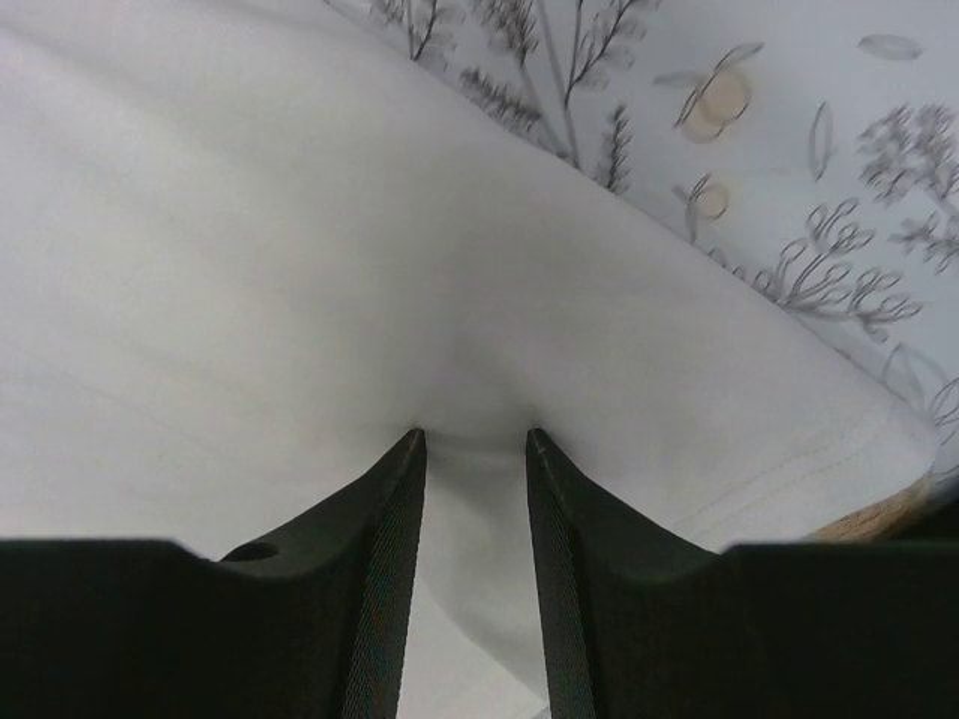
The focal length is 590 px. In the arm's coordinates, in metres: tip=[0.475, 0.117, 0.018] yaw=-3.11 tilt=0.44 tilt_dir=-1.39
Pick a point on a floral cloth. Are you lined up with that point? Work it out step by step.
Floral cloth: at (779, 150)
Where the gripper would land: (474, 440)
Gap right in the picture ≈ 0.061 m
Gap up in the picture ≈ 0.071 m
Picture right, in the arm's axes = (cos(yaw), sin(yaw)) = (cos(-3.11), sin(-3.11)) = (-1.000, -0.032)
Picture up, in the arm's axes = (-sin(yaw), cos(yaw)) = (0.032, -1.000)
Move = gap right * picture right + gap up * picture up = 0.061 * (-1.000, -0.032) + 0.071 * (0.032, -1.000) = (-0.059, -0.073) m
Goal = tip + move = (0.475, 0.117) + (-0.059, -0.073) = (0.416, 0.044) m
Distance to move = sqrt((-0.059)^2 + (-0.073)^2) = 0.094 m
Lined up (within 0.02 m)? 0.094 >= 0.02, so no
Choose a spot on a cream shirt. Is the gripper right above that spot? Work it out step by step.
Cream shirt: at (301, 270)
Where the gripper would land: (474, 440)
Gap right in the picture ≈ -0.040 m
Gap up in the picture ≈ 0.044 m
Picture right, in the arm's axes = (cos(yaw), sin(yaw)) = (cos(-3.11), sin(-3.11)) = (-1.000, -0.032)
Picture up, in the arm's axes = (-sin(yaw), cos(yaw)) = (0.032, -1.000)
Move = gap right * picture right + gap up * picture up = -0.040 * (-1.000, -0.032) + 0.044 * (0.032, -1.000) = (0.041, -0.043) m
Goal = tip + move = (0.475, 0.117) + (0.041, -0.043) = (0.516, 0.074) m
Distance to move = sqrt(0.041^2 + (-0.043)^2) = 0.059 m
Lined up (within 0.02 m)? 0.059 >= 0.02, so no
